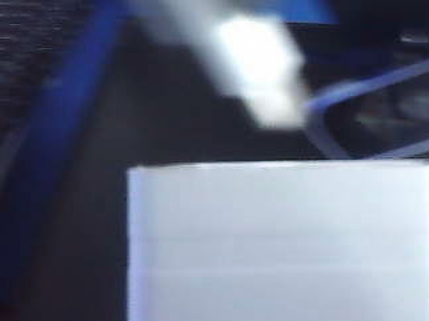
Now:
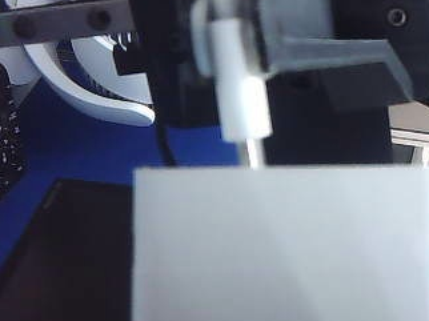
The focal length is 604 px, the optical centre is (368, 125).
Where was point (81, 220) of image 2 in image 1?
[150, 55]
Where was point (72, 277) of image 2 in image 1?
[150, 113]
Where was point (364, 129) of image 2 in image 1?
moved
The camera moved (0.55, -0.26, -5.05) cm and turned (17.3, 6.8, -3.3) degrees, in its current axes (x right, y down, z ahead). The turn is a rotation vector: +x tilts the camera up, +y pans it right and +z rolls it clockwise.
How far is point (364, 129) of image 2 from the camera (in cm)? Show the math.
Match in image 1: it moved, so can't triangulate
Estimated depth ≈ 18.0 cm
